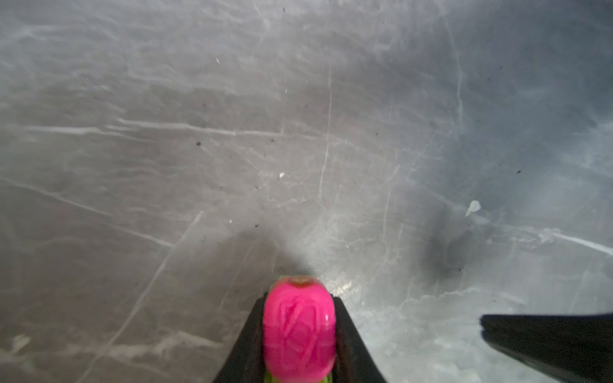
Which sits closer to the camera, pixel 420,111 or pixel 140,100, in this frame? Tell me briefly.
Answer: Pixel 140,100 sits closer.
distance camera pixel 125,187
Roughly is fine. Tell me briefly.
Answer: Roughly 11 cm.
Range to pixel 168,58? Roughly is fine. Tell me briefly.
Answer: 12 cm, roughly.
